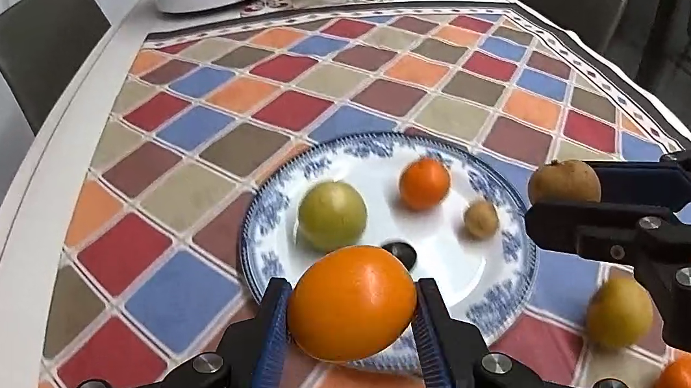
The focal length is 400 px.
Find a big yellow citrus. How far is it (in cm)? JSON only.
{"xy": [354, 302], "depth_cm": 10.0}
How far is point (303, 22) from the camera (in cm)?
61.8
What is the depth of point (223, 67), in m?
0.503
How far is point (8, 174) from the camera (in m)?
0.821
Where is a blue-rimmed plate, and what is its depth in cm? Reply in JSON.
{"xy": [484, 278], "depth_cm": 26.3}
